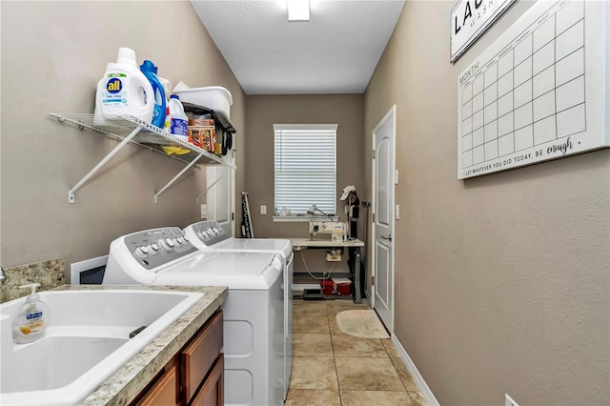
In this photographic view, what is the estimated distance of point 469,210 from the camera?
1.27m

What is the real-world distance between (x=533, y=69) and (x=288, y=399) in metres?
1.93

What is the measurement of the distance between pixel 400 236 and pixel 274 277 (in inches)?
54.1

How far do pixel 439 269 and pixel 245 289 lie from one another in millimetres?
1055

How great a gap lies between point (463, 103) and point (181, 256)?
1506 millimetres

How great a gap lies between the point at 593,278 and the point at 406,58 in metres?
1.92

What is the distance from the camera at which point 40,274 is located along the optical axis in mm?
935

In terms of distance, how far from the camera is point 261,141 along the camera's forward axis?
397cm

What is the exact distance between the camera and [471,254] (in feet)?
4.09

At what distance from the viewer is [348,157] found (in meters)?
3.96

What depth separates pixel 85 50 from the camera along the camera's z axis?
1.13m

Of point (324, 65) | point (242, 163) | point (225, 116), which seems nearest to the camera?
point (225, 116)

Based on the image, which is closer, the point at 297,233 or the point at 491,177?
the point at 491,177

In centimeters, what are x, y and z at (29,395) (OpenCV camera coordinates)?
(-40, 28, 43)

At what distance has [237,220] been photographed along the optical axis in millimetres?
3516

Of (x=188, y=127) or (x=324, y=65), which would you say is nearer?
(x=188, y=127)

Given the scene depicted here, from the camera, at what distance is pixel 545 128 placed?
82cm

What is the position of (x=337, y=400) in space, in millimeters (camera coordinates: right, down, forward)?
(194, 1168, 1722)

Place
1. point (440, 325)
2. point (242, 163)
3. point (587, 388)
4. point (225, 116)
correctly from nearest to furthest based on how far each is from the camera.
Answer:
1. point (587, 388)
2. point (440, 325)
3. point (225, 116)
4. point (242, 163)

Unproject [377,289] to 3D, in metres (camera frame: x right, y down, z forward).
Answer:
(0.76, 0.90, 3.06)

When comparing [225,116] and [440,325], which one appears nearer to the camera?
[440,325]

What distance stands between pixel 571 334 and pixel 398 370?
59.6 inches

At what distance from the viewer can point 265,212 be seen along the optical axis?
3967mm
